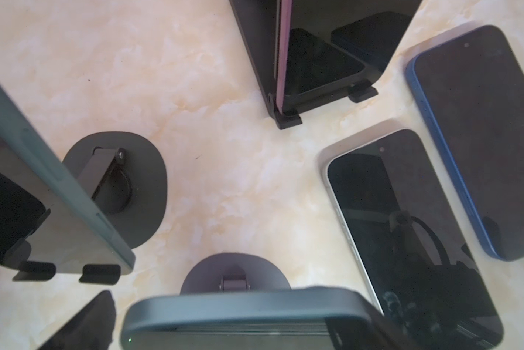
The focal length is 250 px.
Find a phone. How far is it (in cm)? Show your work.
Location: (414, 257)
Endpoints: (364, 274), (461, 231)
Size in the image = √((461 − 364)² + (274 − 231)²) = 106 px
Physical size ≈ 7.1 cm
Distance = focal length × physical size / size in the image = 250 × 7.1 / 106 = 16.7 cm
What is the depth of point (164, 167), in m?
0.18
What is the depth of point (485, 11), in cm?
19.0
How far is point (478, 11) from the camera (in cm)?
19.0
